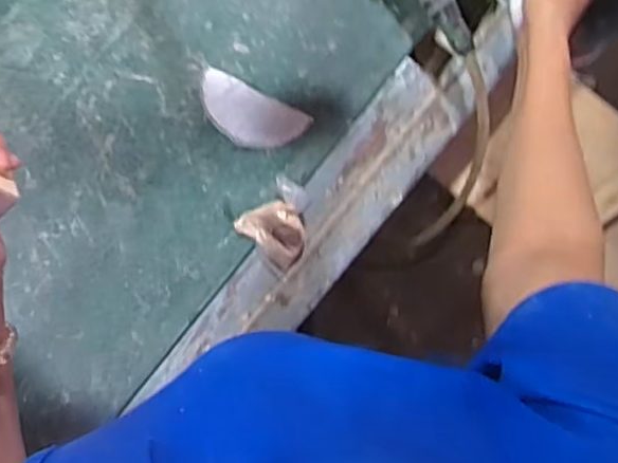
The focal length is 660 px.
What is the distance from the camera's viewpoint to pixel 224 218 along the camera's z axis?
0.676 m

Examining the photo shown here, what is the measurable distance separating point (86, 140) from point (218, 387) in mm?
406

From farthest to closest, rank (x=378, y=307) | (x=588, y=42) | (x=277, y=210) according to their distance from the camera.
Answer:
(x=378, y=307) > (x=588, y=42) > (x=277, y=210)

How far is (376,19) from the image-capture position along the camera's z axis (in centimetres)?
68.2

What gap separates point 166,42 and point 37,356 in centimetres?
35.1

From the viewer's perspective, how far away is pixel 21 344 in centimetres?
66.8

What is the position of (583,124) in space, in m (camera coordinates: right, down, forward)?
(0.325, -0.128, 0.801)

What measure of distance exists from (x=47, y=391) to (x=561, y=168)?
534 millimetres

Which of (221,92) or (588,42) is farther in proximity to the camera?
(588,42)

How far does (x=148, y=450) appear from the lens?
328 millimetres

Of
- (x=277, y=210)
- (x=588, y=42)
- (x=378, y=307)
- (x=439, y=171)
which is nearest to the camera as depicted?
(x=277, y=210)

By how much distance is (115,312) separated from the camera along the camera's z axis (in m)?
0.670

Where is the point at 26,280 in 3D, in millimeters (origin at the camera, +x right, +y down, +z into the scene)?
(-289, 51, 663)

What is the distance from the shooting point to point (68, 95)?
26.20 inches

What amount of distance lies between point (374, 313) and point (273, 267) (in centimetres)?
73.4

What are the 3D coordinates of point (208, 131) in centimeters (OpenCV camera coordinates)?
(-10.3, -10.3, 67.6)

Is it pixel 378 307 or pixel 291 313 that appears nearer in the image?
pixel 291 313

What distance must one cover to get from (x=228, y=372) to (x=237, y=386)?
0.016 m

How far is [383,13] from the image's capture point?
2.244ft

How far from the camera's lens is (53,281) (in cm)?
66.5

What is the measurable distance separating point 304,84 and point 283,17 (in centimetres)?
7.2

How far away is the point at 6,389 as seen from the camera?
389 millimetres
